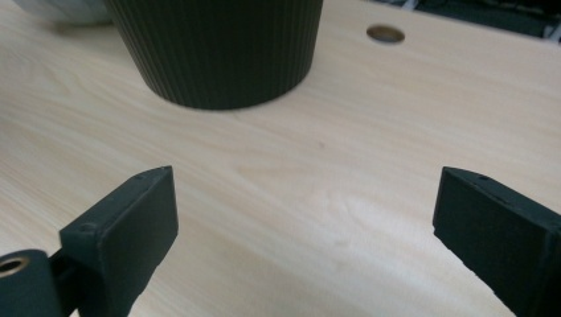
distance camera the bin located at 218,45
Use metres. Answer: 0.22 m
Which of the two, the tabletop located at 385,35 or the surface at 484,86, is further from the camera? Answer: the tabletop located at 385,35
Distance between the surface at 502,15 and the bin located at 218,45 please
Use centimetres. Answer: 213 cm
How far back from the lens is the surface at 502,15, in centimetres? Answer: 168 cm
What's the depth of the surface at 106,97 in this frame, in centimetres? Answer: 29 cm
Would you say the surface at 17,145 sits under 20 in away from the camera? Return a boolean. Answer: true
